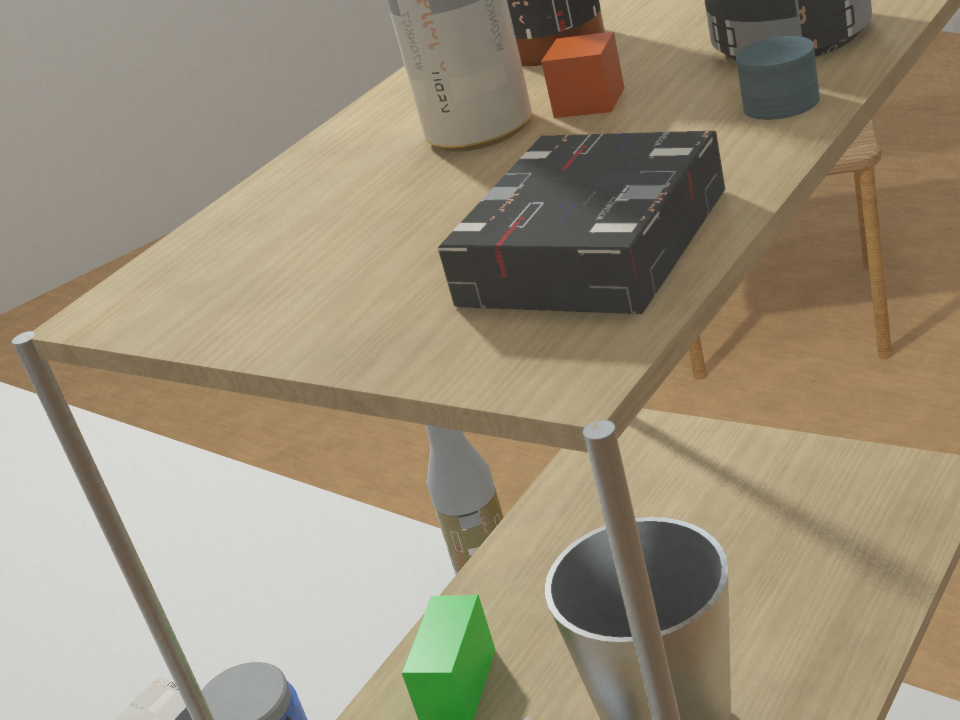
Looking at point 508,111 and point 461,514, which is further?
point 461,514

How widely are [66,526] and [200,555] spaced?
0.214m

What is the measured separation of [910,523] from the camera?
2.660ft

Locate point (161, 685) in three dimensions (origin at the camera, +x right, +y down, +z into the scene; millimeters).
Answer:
(-283, 289, 1222)

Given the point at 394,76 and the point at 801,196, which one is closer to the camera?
the point at 801,196

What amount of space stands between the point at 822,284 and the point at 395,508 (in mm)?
1116

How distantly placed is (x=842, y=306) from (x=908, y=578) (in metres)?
2.337

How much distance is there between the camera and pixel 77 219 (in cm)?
413.1

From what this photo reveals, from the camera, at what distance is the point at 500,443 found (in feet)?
9.483

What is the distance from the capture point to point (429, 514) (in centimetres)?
273.7

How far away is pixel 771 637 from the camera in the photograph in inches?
29.89

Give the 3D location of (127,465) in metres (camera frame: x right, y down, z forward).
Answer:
(-0.436, 0.131, 1.704)

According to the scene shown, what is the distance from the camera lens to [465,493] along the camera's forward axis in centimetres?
125.0

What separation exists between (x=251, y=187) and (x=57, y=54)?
11.653ft

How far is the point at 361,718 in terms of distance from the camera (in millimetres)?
781

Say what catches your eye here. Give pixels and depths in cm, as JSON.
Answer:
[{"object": "block", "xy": [449, 659], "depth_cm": 74.1}]

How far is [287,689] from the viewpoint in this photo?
1.067 metres

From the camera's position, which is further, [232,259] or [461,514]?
[461,514]
